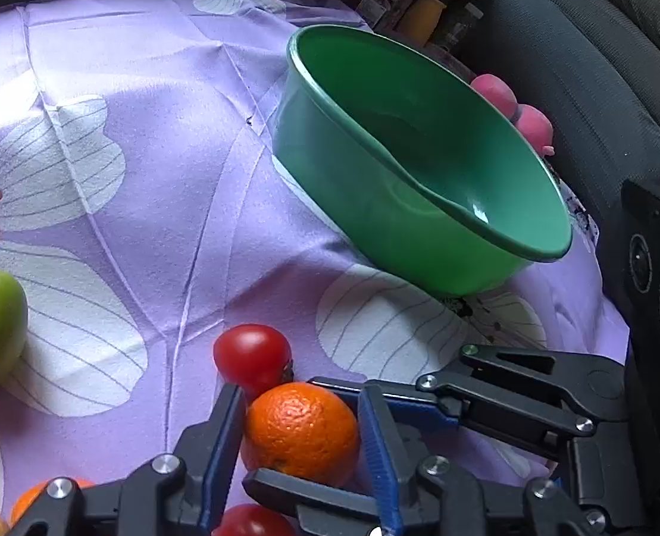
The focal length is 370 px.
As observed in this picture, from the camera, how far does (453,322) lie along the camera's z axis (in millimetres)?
170

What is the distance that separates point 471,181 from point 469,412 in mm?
221

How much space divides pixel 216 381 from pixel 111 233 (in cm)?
8.1

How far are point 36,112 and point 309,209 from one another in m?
0.155

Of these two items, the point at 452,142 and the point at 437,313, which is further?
the point at 452,142

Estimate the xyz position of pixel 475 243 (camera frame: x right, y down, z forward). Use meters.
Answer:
(0.060, -0.011, 0.142)

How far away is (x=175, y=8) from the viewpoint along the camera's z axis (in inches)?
11.88

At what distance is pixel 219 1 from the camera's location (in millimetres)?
340

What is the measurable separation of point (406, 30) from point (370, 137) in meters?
0.675

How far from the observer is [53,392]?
105 millimetres

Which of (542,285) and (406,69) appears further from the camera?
(542,285)

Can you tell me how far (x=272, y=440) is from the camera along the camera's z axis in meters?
0.103

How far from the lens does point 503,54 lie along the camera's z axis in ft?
2.022

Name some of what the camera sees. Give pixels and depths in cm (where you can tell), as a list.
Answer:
- small orange (303, 439): 10.2 cm
- purple flowered cloth (187, 154): 16.4 cm
- dark sofa (603, 65)
- tomato (252, 356): 12.9 cm
- green bowl (395, 112): 28.7 cm

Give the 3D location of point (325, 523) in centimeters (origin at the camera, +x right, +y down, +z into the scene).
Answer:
(0.0, 6.8, 8.1)

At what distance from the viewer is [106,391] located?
0.380 feet

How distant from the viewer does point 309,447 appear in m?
0.102

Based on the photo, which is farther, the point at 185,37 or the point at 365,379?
the point at 185,37
